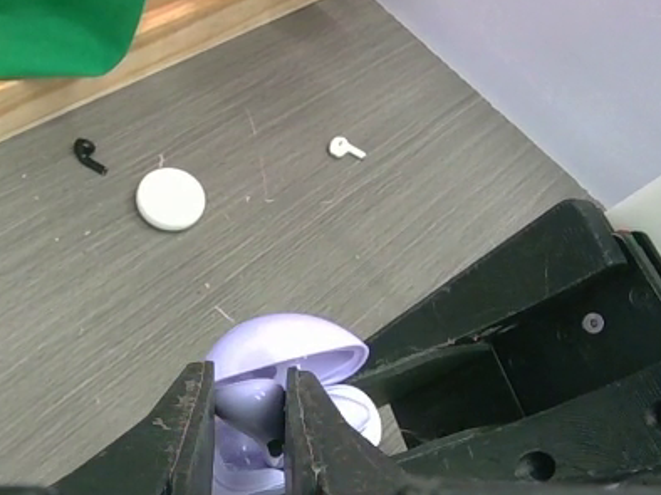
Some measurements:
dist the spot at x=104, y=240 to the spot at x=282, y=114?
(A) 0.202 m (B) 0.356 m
(A) 0.202 m
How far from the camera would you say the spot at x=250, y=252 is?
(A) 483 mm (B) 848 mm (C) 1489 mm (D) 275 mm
(A) 483 mm
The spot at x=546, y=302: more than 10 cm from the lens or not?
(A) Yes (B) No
(A) Yes
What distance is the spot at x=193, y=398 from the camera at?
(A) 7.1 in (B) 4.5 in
(B) 4.5 in
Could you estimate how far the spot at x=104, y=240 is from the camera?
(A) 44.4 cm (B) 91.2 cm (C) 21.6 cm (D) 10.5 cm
(A) 44.4 cm
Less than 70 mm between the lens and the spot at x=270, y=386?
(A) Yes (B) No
(B) No
